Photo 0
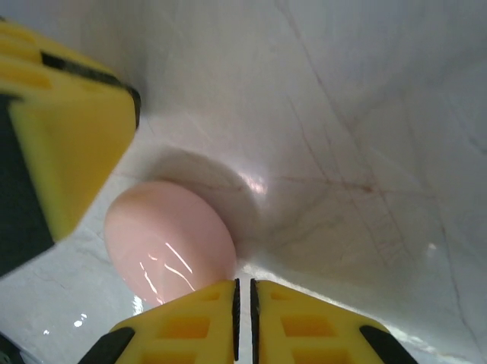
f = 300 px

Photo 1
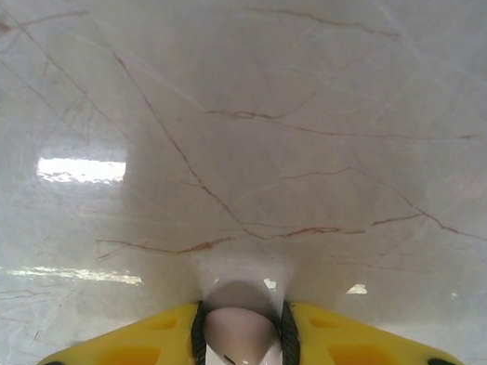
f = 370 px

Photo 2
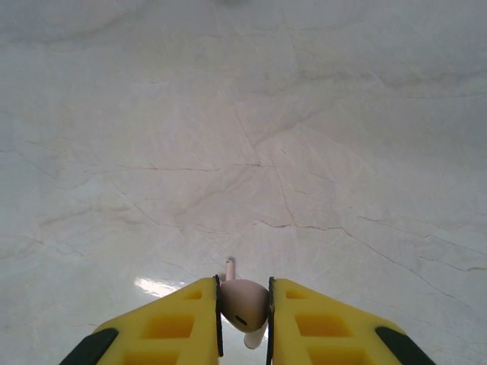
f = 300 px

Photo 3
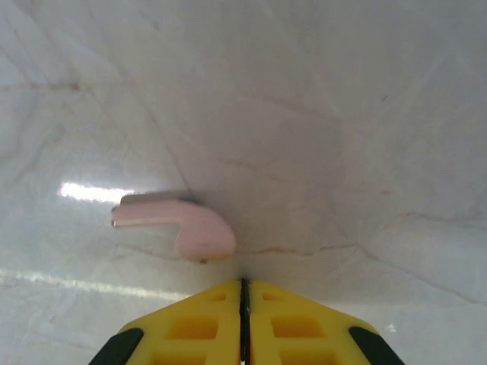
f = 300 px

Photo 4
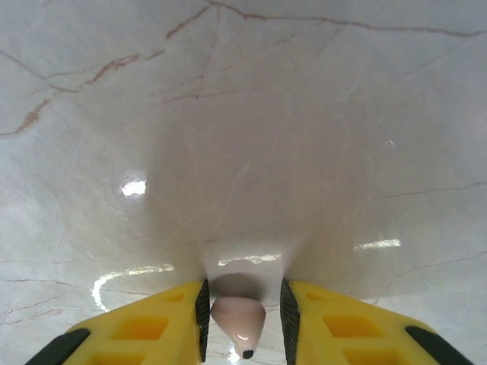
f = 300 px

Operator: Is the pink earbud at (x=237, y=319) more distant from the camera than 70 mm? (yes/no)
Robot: Yes
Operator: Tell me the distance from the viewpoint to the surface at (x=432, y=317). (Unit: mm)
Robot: 94 mm
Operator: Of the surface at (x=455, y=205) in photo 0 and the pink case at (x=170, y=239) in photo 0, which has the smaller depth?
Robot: The surface at (x=455, y=205) in photo 0
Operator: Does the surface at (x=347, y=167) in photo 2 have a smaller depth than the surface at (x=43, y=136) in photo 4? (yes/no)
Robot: No
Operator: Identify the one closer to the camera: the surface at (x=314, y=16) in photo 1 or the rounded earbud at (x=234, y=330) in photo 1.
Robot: The surface at (x=314, y=16) in photo 1
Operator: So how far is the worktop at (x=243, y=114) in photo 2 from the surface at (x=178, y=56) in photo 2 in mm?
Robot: 84 mm
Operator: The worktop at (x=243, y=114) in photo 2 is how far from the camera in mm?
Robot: 256 mm
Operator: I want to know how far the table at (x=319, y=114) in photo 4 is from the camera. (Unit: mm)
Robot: 61 mm
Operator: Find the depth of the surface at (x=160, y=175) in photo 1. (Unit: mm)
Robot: 70 mm
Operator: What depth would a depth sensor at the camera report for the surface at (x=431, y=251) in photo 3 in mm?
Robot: 85 mm
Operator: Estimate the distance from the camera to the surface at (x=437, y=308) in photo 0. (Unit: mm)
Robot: 78 mm
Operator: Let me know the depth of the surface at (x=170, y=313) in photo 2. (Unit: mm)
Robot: 69 mm
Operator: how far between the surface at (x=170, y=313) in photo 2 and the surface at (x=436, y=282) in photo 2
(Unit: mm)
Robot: 221 mm
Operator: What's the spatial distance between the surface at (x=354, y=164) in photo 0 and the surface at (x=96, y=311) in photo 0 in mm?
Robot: 177 mm
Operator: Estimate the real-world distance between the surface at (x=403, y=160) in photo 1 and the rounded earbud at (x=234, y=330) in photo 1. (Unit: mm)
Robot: 53 mm
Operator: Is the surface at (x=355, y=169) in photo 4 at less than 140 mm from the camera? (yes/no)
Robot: Yes
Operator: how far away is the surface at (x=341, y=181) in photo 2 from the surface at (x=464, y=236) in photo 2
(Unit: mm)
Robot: 93 mm
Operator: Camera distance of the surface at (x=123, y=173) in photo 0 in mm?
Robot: 113 mm
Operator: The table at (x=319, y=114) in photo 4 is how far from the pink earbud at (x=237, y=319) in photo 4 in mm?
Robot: 61 mm
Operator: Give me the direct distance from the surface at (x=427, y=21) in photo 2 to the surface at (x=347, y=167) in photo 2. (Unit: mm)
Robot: 124 mm
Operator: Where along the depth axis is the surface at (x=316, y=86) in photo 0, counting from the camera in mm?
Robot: 69 mm
